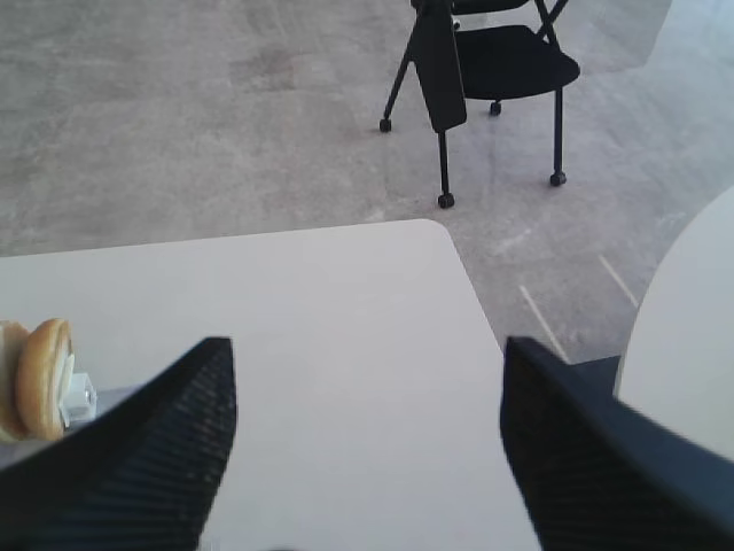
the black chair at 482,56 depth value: 6.4 ft
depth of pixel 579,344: 5.3 ft
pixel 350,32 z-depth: 10.4 ft
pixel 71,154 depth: 7.2 ft
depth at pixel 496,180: 7.2 ft
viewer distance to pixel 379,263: 2.1 ft
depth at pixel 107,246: 6.0 ft
